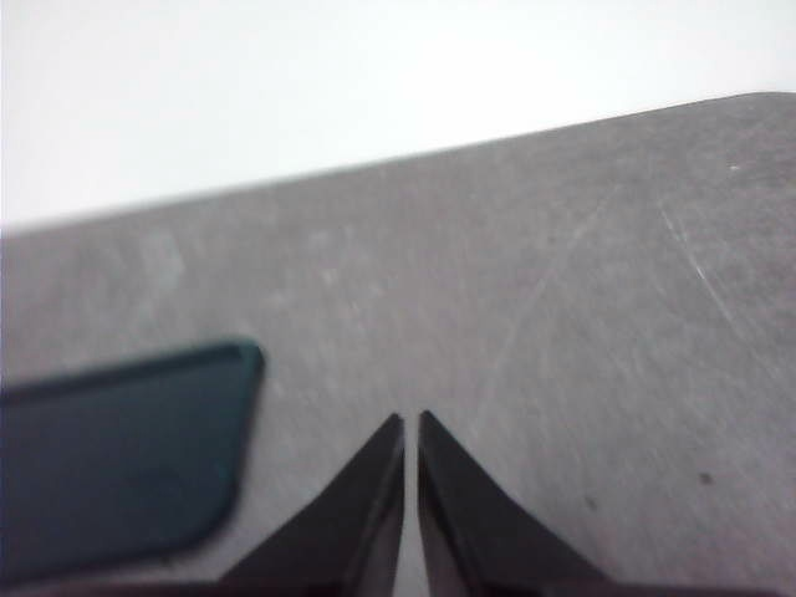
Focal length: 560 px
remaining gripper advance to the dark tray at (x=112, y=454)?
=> 166 millimeters
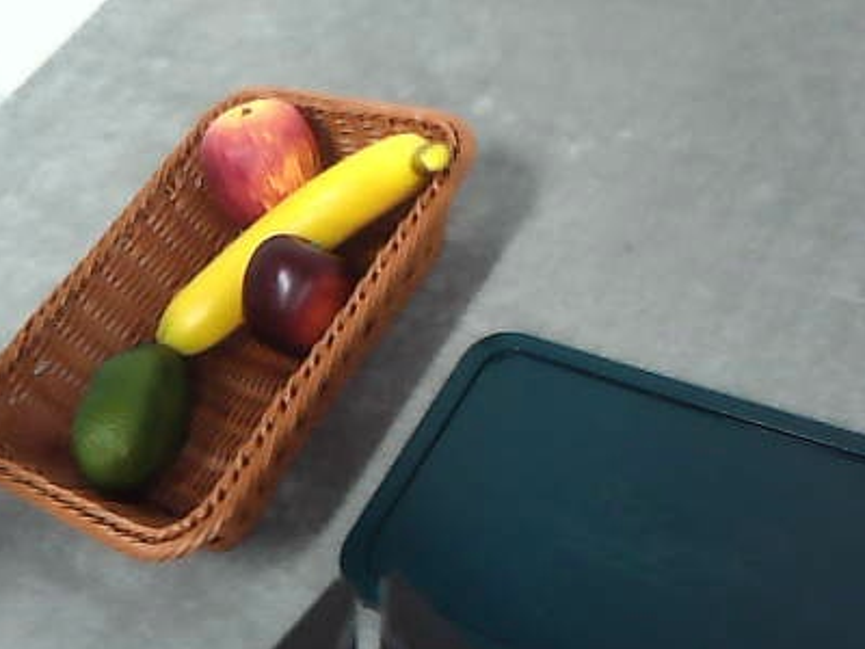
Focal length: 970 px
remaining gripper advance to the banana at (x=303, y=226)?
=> 421 millimeters
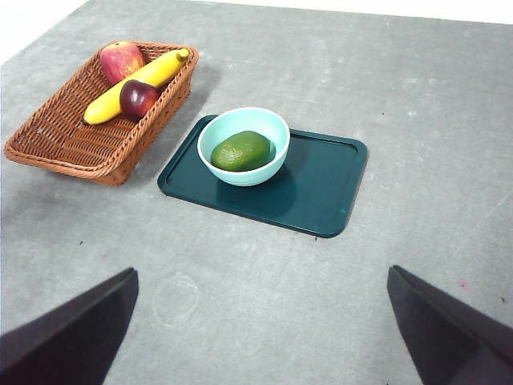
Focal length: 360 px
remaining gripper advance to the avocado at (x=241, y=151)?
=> 343 millimeters
